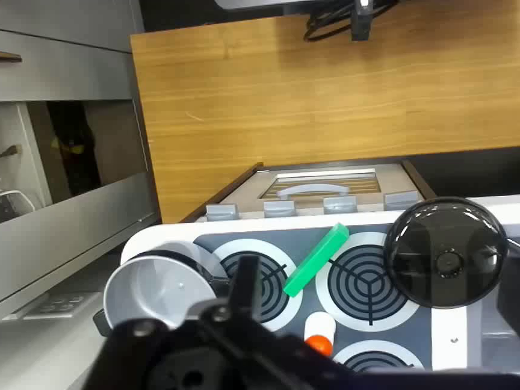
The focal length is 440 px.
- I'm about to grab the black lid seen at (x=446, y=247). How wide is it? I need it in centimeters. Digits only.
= 11.9
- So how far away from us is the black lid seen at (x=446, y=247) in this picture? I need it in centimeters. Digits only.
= 44.4
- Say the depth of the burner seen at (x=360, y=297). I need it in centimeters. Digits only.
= 48.9
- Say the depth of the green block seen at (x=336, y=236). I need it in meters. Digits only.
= 0.444
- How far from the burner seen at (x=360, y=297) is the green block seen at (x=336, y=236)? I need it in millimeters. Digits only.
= 88
